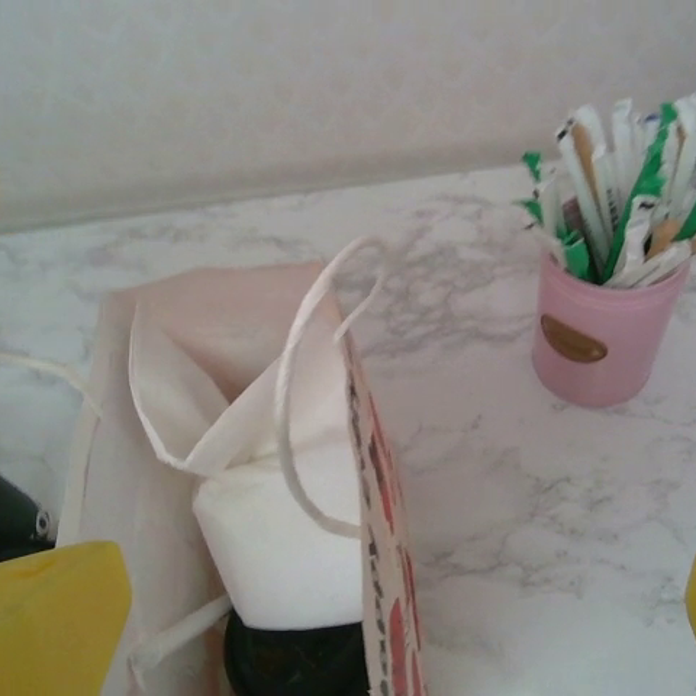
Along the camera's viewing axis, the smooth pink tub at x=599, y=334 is 41.6 cm out.
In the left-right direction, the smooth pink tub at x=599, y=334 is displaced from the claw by 13.8 cm to the right.
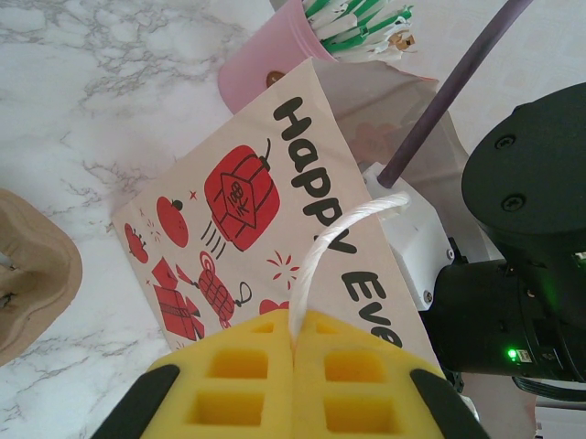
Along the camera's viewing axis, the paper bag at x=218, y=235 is 21.1 cm out.
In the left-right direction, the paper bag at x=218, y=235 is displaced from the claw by 4.6 cm to the left.
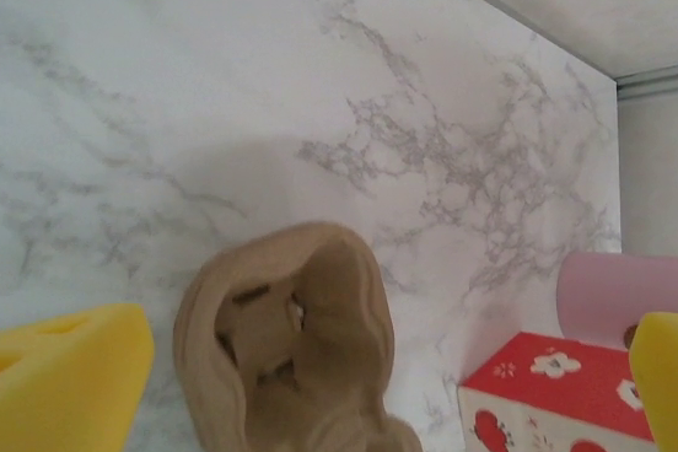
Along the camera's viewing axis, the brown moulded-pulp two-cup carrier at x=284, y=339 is 25.7 cm out.
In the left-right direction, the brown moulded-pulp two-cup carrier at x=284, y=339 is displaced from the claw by 5.8 cm to the left.
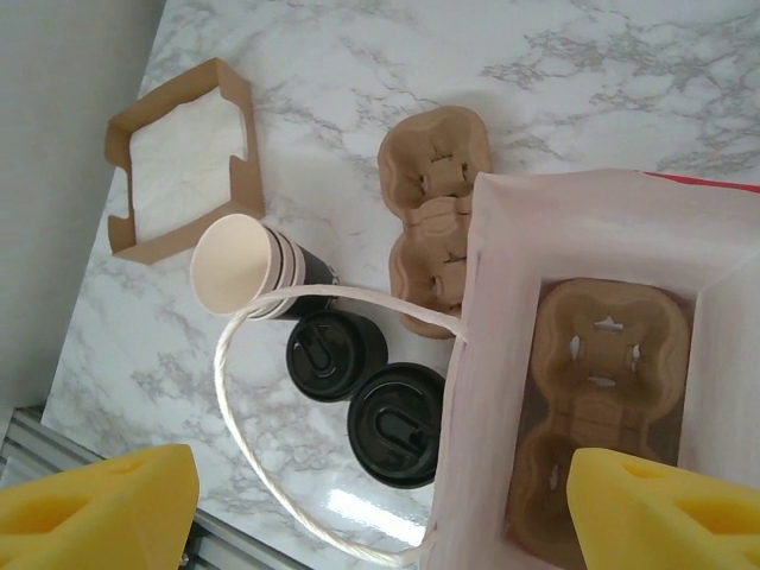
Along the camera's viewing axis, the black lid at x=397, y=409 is 33.1 cm out.
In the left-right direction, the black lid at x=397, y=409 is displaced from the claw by 1.0 cm to the right.
